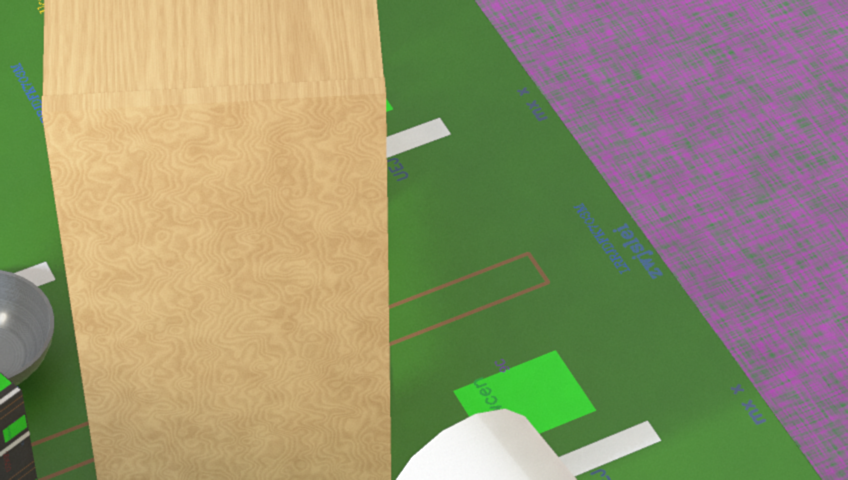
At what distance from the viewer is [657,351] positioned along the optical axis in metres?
2.222

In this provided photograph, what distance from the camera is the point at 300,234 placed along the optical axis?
1.795 m

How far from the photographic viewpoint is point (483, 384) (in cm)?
220.0

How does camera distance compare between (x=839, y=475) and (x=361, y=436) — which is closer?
(x=361, y=436)

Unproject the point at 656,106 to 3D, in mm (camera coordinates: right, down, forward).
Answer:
(294, -169, 3519)

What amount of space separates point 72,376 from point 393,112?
0.381 metres

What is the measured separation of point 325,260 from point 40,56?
0.696m

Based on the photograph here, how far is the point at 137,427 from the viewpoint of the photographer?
1.938 metres

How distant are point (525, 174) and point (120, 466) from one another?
1.724 feet

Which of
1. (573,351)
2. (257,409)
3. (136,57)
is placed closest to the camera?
(136,57)

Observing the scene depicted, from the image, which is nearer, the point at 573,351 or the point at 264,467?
the point at 264,467

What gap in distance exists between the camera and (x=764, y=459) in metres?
2.153

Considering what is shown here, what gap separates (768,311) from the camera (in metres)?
3.303

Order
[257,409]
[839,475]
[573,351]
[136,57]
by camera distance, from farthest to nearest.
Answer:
1. [839,475]
2. [573,351]
3. [257,409]
4. [136,57]

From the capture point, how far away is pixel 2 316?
2231mm

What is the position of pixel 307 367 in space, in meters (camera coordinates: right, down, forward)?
(-0.080, 0.087, 1.901)

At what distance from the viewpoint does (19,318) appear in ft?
7.303

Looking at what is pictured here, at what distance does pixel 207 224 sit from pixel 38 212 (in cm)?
56.6

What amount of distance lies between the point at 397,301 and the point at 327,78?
0.567 meters

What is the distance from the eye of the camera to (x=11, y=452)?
2.018 metres

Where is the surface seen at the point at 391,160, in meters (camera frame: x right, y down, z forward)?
(-0.027, -0.067, 2.355)

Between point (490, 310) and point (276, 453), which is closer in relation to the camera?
point (276, 453)

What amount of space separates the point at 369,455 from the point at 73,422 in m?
0.303
